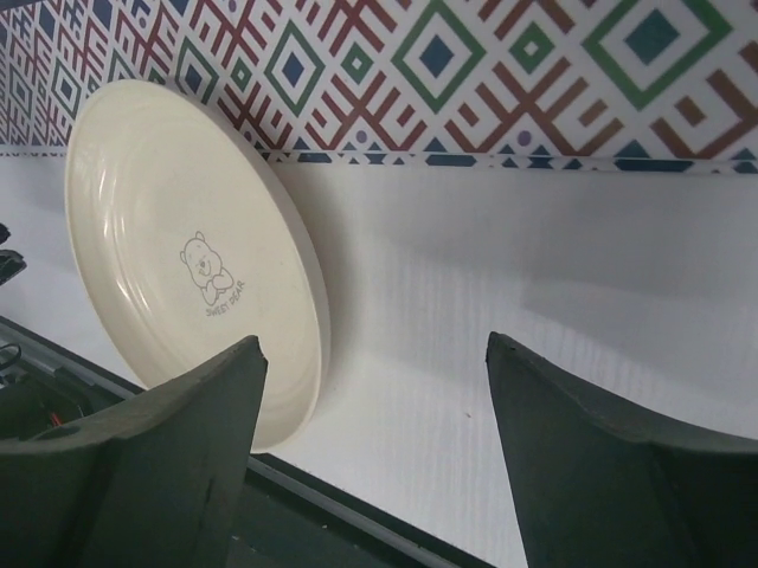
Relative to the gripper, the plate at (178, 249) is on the left.
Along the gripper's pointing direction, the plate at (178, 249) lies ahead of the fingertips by 10.9 cm.
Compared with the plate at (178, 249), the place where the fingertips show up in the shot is lower.
